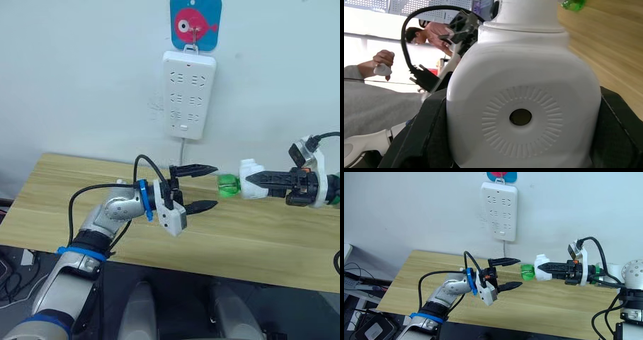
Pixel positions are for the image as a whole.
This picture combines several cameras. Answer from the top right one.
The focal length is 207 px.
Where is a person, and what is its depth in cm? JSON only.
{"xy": [361, 95], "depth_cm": 78.9}
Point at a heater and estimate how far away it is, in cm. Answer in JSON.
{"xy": [520, 116], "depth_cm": 7.8}
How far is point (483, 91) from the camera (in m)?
0.07
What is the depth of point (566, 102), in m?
0.07
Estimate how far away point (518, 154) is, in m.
0.08
